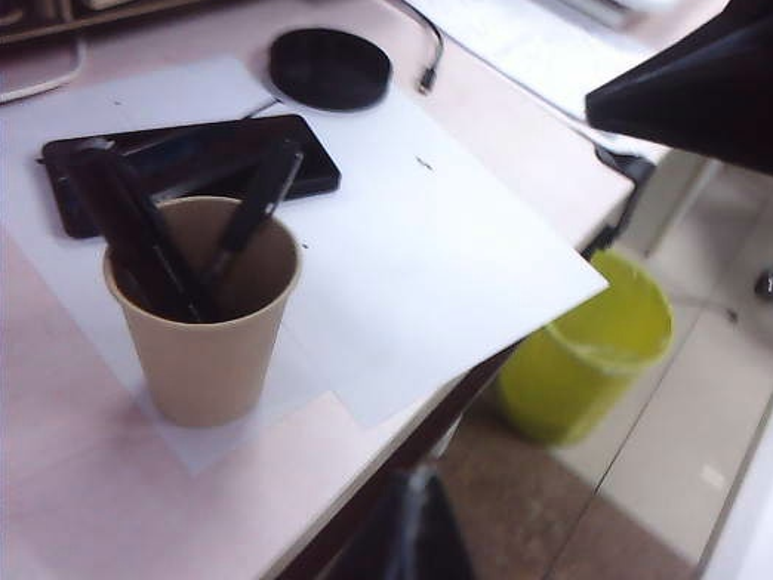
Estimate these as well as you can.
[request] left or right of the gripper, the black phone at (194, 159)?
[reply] Left
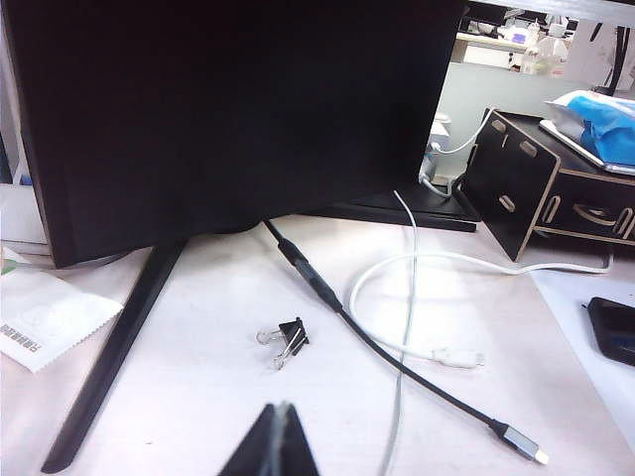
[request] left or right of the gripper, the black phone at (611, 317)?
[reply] Right
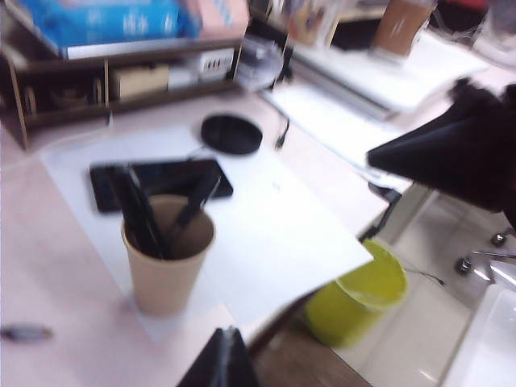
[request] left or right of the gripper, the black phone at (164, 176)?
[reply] Left
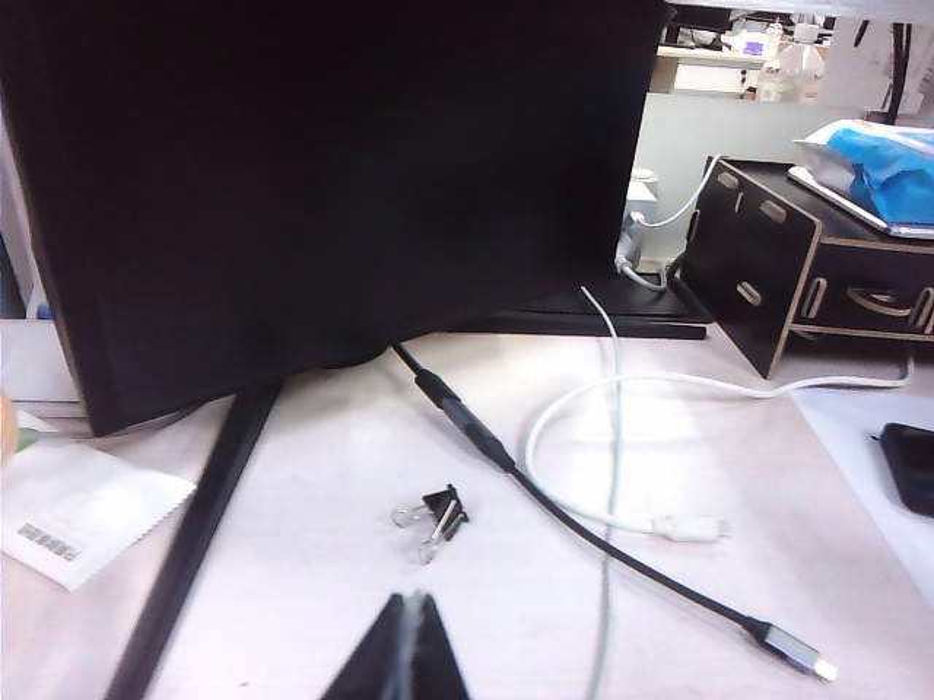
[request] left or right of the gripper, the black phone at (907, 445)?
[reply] Right
